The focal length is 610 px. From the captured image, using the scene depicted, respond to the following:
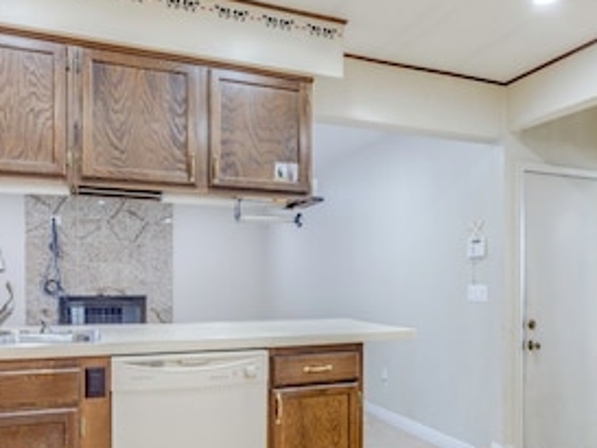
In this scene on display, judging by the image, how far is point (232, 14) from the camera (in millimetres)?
3259

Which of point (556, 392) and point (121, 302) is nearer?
point (556, 392)

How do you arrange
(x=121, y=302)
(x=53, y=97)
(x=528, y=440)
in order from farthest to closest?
(x=121, y=302), (x=528, y=440), (x=53, y=97)

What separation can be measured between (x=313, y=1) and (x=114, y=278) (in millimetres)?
5177

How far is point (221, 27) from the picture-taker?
127 inches

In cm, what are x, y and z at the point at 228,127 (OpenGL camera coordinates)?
(-34, 48, -324)

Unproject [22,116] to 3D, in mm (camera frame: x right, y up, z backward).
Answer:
(-1197, 456, -2931)

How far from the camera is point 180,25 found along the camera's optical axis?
3.17 metres

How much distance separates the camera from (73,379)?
2467mm

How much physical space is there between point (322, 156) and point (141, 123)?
3.58 m

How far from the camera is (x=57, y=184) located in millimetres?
3025

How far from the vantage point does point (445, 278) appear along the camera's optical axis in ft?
15.0

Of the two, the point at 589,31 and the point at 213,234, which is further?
the point at 213,234

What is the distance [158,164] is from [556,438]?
10.6ft

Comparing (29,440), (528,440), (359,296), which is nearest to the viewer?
(29,440)

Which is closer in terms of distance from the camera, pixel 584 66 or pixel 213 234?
pixel 584 66

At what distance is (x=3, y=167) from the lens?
113 inches

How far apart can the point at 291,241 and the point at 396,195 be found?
2.54m

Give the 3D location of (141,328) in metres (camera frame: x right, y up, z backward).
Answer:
(-0.78, -0.55, -3.18)

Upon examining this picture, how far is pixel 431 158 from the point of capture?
482 cm

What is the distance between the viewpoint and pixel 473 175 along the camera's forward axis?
4.34m

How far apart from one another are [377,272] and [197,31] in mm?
2993

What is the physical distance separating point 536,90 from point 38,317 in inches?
233
